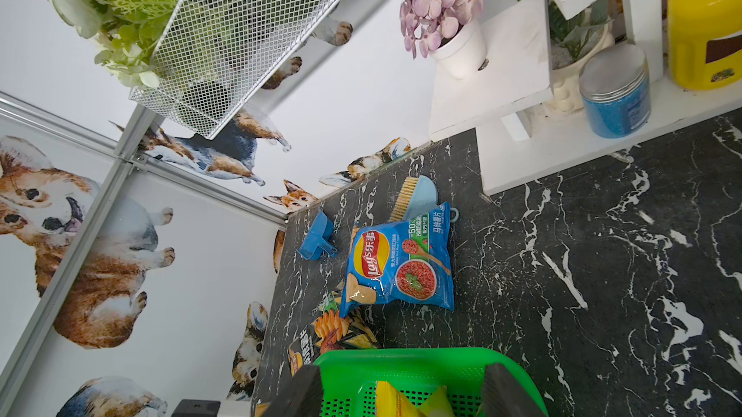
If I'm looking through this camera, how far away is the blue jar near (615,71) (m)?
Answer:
The depth is 0.32 m.
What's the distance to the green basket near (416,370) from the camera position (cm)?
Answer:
39 cm or so.
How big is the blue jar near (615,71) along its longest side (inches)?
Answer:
About 4 in.
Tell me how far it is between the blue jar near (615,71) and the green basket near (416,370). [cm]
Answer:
It's about 41 cm.
